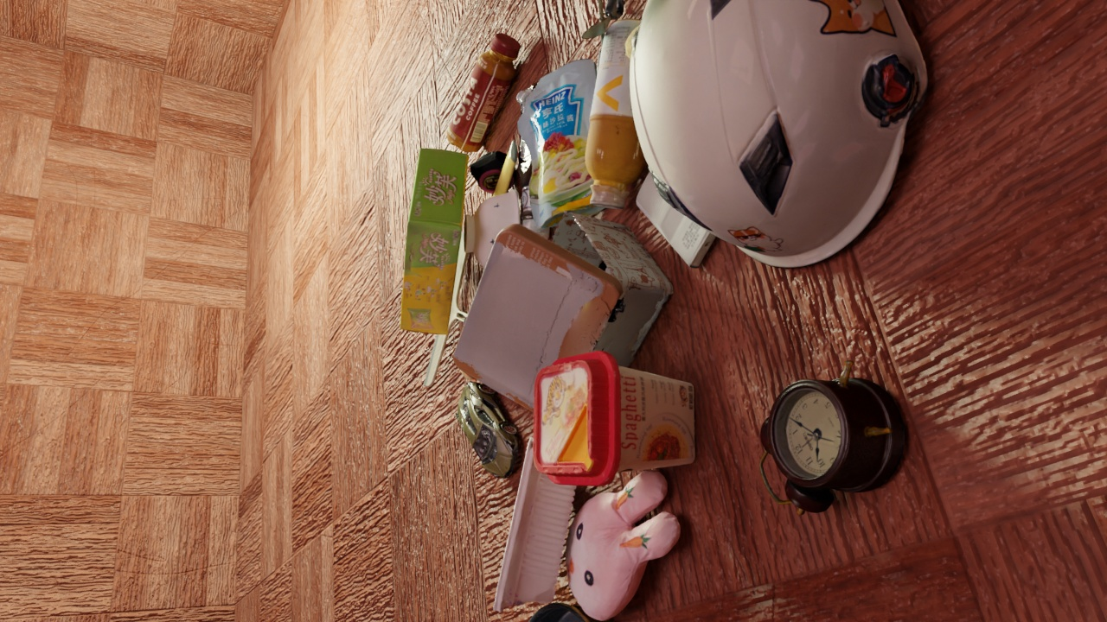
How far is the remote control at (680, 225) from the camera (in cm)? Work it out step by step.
Opposite edges: (639, 188), (706, 254)
Actual size across the view ≈ 9.1 cm
Size in pixels = √((706 - 639)² + (254 - 188)²) = 94 px
Focal length ≈ 790 px
Depth = focal length · actual size / size in pixels = 790 · 9.1 / 94 = 76.5 cm
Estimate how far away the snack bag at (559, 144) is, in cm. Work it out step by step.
Opposite edges: (556, 70), (560, 217)
Actual size across the view ≈ 17.2 cm
Size in pixels = √((560 - 556)² + (217 - 70)²) = 147 px
Depth = focal length · actual size / size in pixels = 790 · 17.2 / 147 = 92.4 cm
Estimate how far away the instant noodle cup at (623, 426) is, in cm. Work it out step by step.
Opposite edges: (533, 415), (695, 416)
Actual size across the view ≈ 14.8 cm
Size in pixels = √((695 - 533)² + (416 - 415)²) = 162 px
Depth = focal length · actual size / size in pixels = 790 · 14.8 / 162 = 72.2 cm
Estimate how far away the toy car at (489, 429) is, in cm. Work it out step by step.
Opposite edges: (464, 386), (514, 471)
Actual size across the view ≈ 13.1 cm
Size in pixels = √((514 - 464)² + (471 - 386)²) = 99 px
Depth = focal length · actual size / size in pixels = 790 · 13.1 / 99 = 104.5 cm
